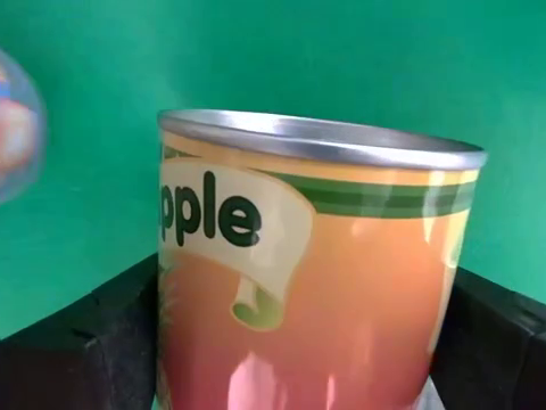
Q1. Can you see whether the spot at pixel (308,73) or the spot at pixel (443,243) is farther from the camera?
A1. the spot at pixel (308,73)

Q2. How far into the scene is the spot at pixel (146,162), counting from the camera (inches)?
A2. 5.9 inches

Q3. Quick one: depth of the spot at pixel (135,40) (inches)?
A3. 5.5 inches

Q4. Now find how far the spot at pixel (146,162) is from the spot at pixel (380,82). [inches]
A4. 3.9 inches

Q5. Depth estimate for the spot at pixel (21,252), please. [inches]
A5. 6.2 inches

Q6. Distance from camera to the spot at pixel (521,126): does it exceed 3.1 inches? (Y/N)
A6. Y

